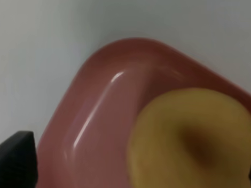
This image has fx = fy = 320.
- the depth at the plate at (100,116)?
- approximately 22.3 centimeters
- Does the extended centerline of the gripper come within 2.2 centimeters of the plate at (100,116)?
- no
